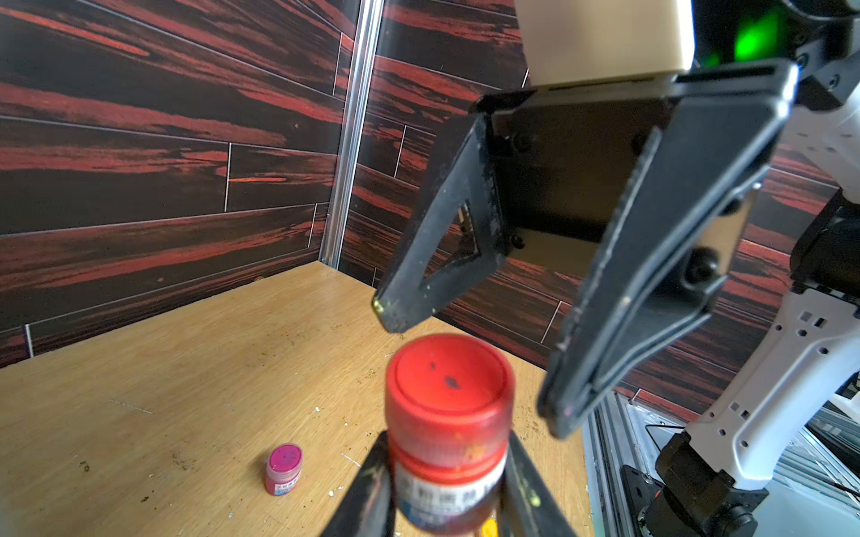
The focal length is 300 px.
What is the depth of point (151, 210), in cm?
41.1
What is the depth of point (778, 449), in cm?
30.1
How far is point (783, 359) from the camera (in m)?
0.292
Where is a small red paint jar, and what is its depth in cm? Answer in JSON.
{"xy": [449, 375], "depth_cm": 7.5}
